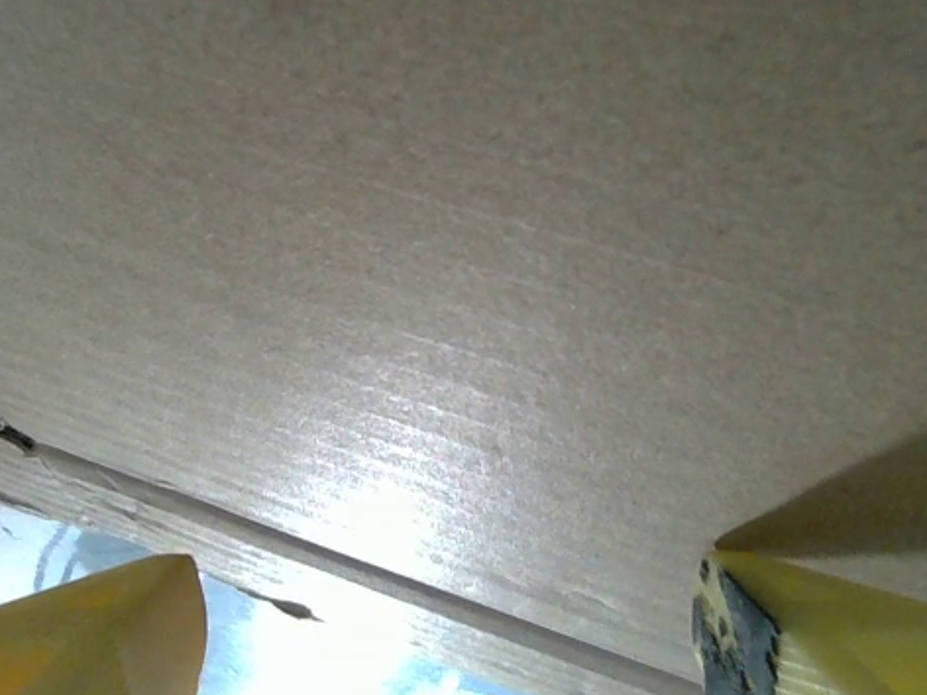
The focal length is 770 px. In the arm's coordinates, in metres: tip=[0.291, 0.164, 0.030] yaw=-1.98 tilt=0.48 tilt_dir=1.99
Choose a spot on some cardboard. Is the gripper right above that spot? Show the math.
Cardboard: at (484, 211)
Going straight down, the gripper lands at: (479, 494)
Gap right in the image ~ 0.001 m
Gap up in the image ~ 0.055 m
Image right, in the arm's axes = (cos(yaw), sin(yaw)) = (cos(-1.98), sin(-1.98)) = (-0.398, -0.917)
Image up, in the arm's axes = (-sin(yaw), cos(yaw)) = (0.917, -0.398)
Move = gap right * image right + gap up * image up = 0.001 * (-0.398, -0.917) + 0.055 * (0.917, -0.398) = (0.050, -0.023) m
New position = tip + move = (0.291, 0.164) + (0.050, -0.023) = (0.341, 0.141) m
Distance to move = sqrt(0.050**2 + (-0.023)**2) = 0.055 m
Lined up (within 0.02 m)? 0.055 >= 0.02, so no
